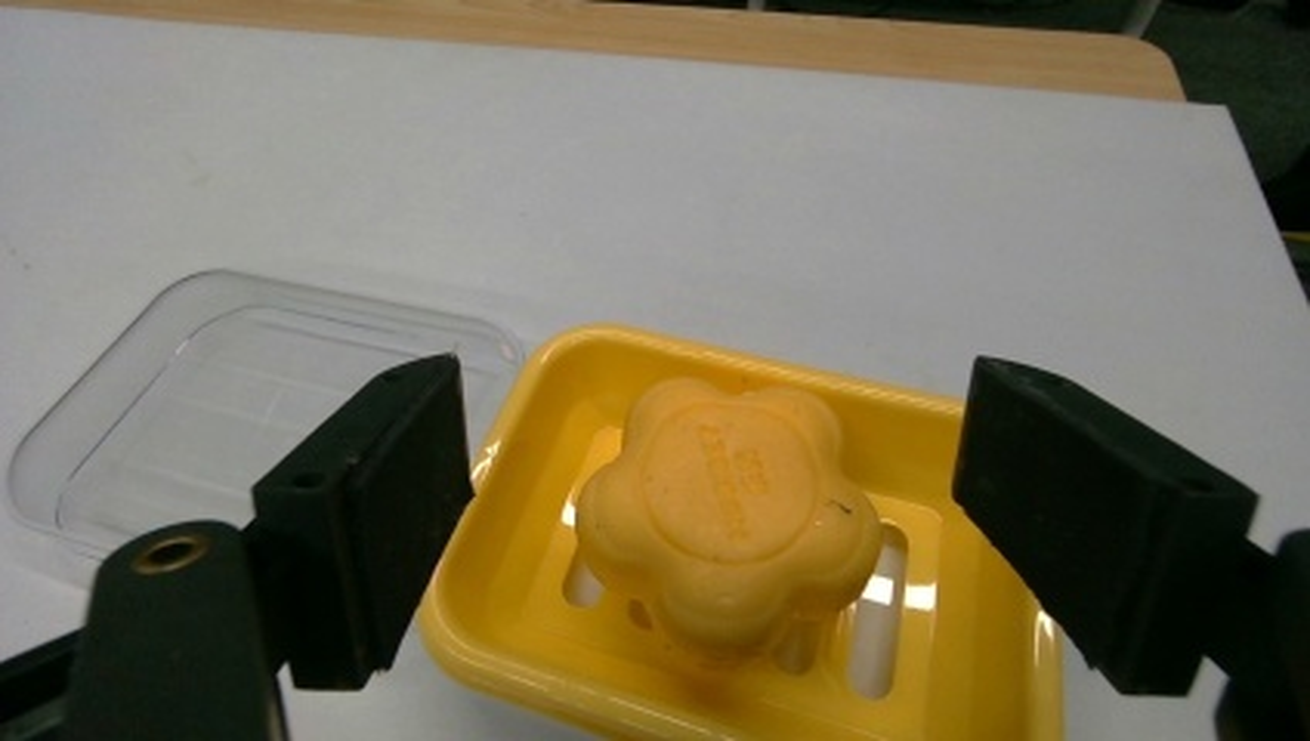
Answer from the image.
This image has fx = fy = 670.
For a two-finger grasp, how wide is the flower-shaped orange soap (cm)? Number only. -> 5.9
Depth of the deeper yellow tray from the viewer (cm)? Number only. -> 15.2
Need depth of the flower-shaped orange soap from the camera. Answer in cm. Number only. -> 13.3
